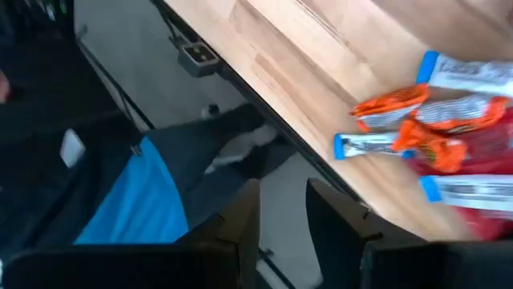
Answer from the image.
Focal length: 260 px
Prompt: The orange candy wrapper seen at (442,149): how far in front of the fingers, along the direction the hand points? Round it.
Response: 6 inches

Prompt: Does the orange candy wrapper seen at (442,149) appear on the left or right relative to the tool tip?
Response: right

